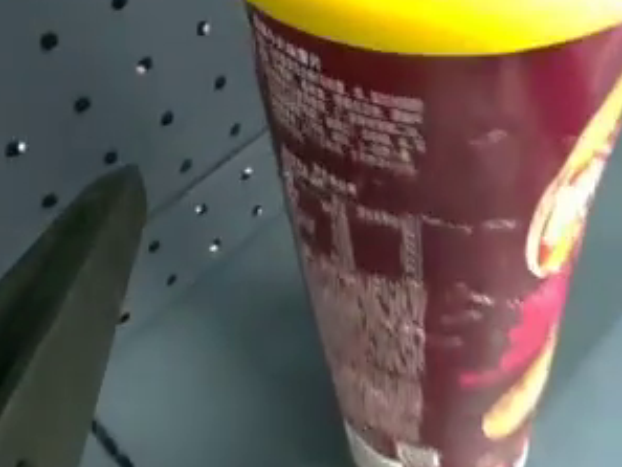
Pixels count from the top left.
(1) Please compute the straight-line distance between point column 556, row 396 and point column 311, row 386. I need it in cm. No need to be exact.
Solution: Around 10 cm, point to point.
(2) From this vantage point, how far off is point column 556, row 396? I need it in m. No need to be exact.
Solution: I'd say 0.26 m.
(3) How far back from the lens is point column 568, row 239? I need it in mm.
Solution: Point column 568, row 239 sits about 132 mm away.
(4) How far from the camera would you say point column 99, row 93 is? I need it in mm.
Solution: I'd say 240 mm.
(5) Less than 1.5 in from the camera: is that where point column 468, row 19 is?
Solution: No.
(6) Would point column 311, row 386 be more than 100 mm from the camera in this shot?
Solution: Yes.
